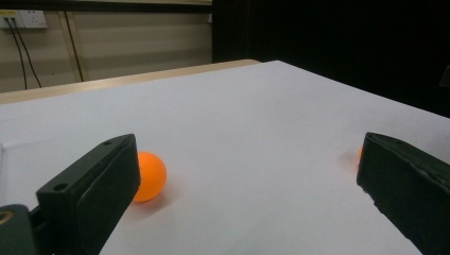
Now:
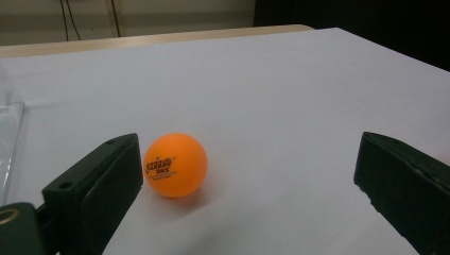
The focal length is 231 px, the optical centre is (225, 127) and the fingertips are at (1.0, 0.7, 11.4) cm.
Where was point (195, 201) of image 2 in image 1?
[158, 204]
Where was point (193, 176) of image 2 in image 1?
[154, 182]
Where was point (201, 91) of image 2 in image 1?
[162, 121]
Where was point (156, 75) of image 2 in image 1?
[121, 112]
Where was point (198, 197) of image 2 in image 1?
[160, 200]
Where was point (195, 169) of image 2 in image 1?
[156, 176]
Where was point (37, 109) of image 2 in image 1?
[15, 149]
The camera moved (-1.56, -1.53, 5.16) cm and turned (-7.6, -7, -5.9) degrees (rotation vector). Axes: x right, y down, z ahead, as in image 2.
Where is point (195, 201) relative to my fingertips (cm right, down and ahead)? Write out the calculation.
Match in image 1: (158, 204)
Lens distortion: small
Without the rotation = (158, 204) rotated by (7.6, 7, 5.9) degrees = (184, 164)
Shift in y = 164 - 201 = -37 px
Pixels from centre = 164 - 127 = 37 px
Depth = (focal length · move down - pixels from centre · move ahead) / shift = (231 · (-1.53) - 37 · 5.16) / (-37) = (-353.43 - 190.92) / (-37) = -544.35 / (-37) = 14.7 cm
Right of the camera = (x - centre x) · depth / focal length = (195 - 225) · 14.7 / 231 = -1.9 cm
Down from the camera = (y - centre y) · depth / focal length = (201 - 127) · 14.7 / 231 = 4.7 cm
Offset = (right, down, depth) - fingertips = (-1.9, 4.7, 14.7) - (1.0, 0.7, 11.4) = (-2.9, 4.0, 3.3) cm
Between the fingers? no
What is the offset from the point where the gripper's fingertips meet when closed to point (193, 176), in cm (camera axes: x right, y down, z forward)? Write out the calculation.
Match in image 1: (154, 182)
Lens distortion: small
Without the rotation = (154, 182) rotated by (7.6, 7, 5.9) degrees = (182, 144)
Shift in y = 144 - 176 = -32 px
Pixels from centre = 144 - 127 = 17 px
Depth = (focal length · move down - pixels from centre · move ahead) / shift = (231 · (-1.53) - 17 · 5.16) / (-32) = (-353.43 - 87.72) / (-32) = -441.15 / (-32) = 13.8 cm
Right of the camera = (x - centre x) · depth / focal length = (193 - 225) · 13.8 / 231 = -1.9 cm
Down from the camera = (y - centre y) · depth / focal length = (176 - 127) · 13.8 / 231 = 2.9 cm
Offset = (right, down, depth) - fingertips = (-1.9, 2.9, 13.8) - (1.0, 0.7, 11.4) = (-2.9, 2.2, 2.4) cm
Between the fingers? no
